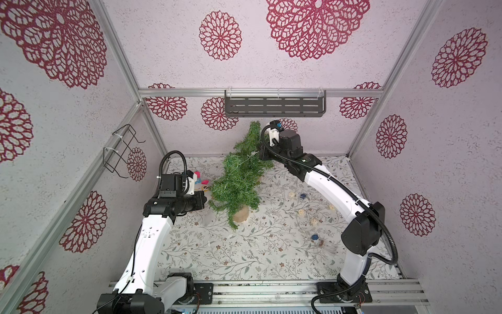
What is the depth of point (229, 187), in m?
0.750
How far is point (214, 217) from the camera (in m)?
0.966
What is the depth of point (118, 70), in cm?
83.9
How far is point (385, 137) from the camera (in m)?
0.975
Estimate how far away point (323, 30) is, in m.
0.770
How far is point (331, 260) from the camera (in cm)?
84.0
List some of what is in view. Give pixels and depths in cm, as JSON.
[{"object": "aluminium base rail", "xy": [294, 294], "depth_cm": 76.7}]
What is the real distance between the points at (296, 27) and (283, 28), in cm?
5.0
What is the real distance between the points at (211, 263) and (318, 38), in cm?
103.1
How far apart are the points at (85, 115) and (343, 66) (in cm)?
104.2
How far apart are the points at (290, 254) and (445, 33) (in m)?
0.992
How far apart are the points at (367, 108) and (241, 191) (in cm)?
84.1
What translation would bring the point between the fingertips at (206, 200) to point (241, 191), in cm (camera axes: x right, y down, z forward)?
14.3, -4.0, -5.6
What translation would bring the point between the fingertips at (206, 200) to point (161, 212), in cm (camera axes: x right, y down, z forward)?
-6.1, -0.4, -26.6
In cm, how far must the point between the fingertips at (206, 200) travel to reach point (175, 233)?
27.7
